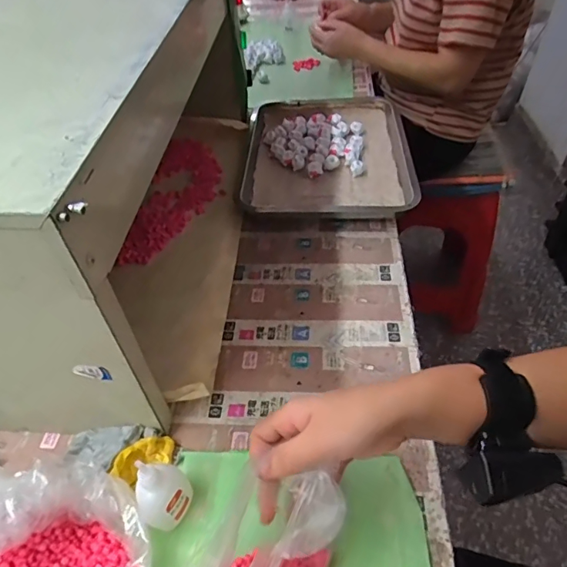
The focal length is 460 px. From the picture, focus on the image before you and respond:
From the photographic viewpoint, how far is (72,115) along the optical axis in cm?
32.1

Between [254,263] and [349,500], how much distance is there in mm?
317

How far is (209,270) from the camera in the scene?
59.2 cm

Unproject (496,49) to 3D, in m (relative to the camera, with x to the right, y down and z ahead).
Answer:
(0.318, -0.349, 0.683)

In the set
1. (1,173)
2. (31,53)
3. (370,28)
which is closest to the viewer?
(1,173)

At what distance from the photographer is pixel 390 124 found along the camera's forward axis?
741 millimetres

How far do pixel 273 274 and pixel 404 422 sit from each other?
306 millimetres

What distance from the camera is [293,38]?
1130 mm

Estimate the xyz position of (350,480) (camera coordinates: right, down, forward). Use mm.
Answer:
(59, 173, 402)

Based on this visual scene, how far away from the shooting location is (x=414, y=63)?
0.757 m

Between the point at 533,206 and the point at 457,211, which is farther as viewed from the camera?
the point at 533,206

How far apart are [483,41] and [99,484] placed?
718 millimetres

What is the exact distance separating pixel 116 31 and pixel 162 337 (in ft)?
1.020

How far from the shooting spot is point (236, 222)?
0.651 meters

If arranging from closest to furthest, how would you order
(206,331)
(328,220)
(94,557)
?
(94,557) → (206,331) → (328,220)

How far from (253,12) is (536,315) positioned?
1115mm

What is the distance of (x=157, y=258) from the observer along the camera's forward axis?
1.999 ft

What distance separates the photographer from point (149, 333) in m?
0.515

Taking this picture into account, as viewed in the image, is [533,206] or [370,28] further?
[533,206]

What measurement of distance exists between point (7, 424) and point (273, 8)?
1.174m

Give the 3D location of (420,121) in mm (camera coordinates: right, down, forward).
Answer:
(254, -301, 849)

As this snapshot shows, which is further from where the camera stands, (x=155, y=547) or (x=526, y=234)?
(x=526, y=234)

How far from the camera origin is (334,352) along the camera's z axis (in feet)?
1.652
